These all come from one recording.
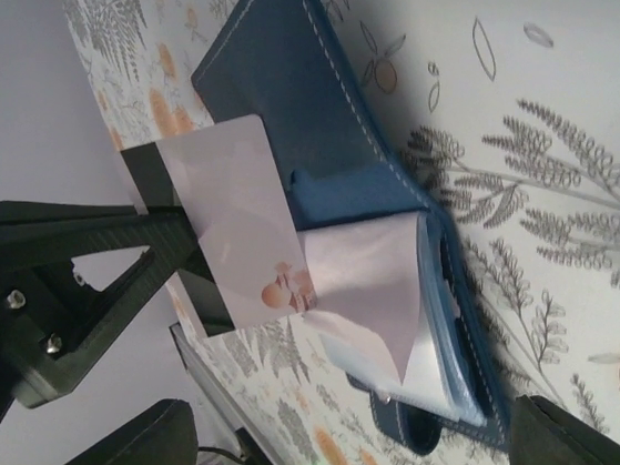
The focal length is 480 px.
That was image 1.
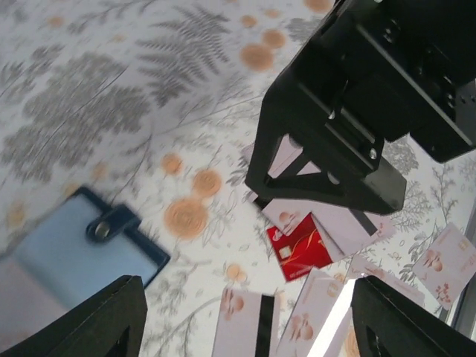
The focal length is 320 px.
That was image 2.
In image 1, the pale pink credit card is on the left.
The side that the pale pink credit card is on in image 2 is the right.
